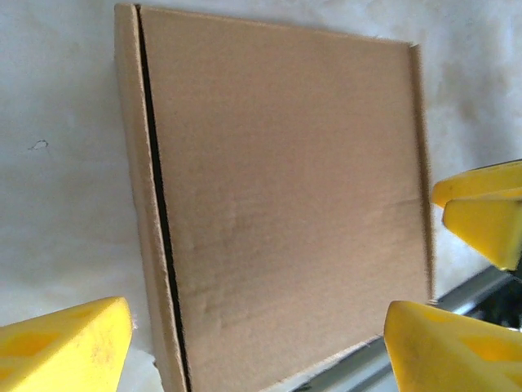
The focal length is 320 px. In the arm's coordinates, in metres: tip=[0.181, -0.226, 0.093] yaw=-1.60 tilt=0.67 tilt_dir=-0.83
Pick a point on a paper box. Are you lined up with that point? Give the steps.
Paper box: pixel (277, 204)
Where the gripper would land if it went straight down: (218, 290)
Offset right in the picture ≈ 0.026 m
Offset up in the picture ≈ 0.032 m
Picture right, in the arm's axes = (cos(yaw), sin(yaw)) = (cos(-1.60), sin(-1.60)) = (-0.029, -1.000)
Picture up, in the arm's axes = (-sin(yaw), cos(yaw)) = (1.000, -0.029)
Move = offset right * picture right + offset up * picture up = 0.026 * (-0.029, -1.000) + 0.032 * (1.000, -0.029) = (0.031, -0.027) m
New position = tip + move = (0.181, -0.226) + (0.031, -0.027) = (0.212, -0.253) m
Length of the move = sqrt(0.031^2 + (-0.027)^2) = 0.041 m
Lined up (within 0.02 m)? 0.041 >= 0.02, so no
